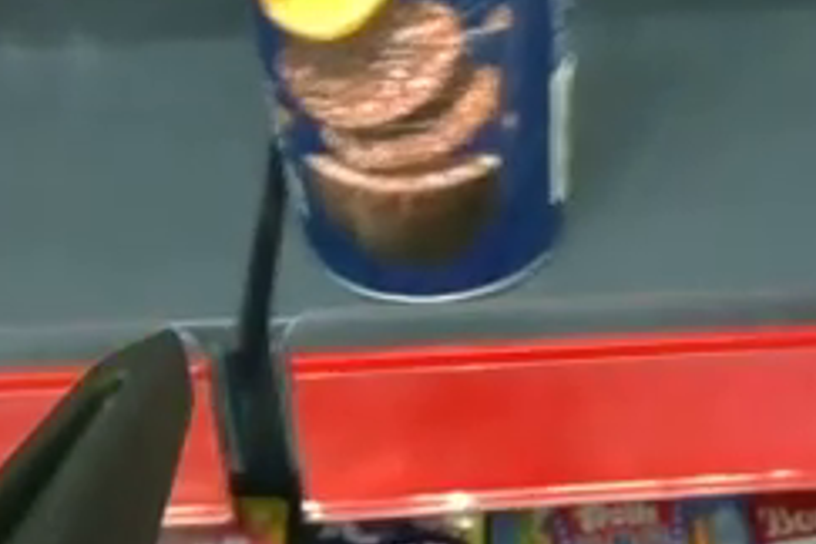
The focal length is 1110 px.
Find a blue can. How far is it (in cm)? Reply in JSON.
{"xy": [397, 35], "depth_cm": 21.0}
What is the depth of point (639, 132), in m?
0.30
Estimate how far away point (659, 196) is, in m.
0.28
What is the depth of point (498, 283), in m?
0.26
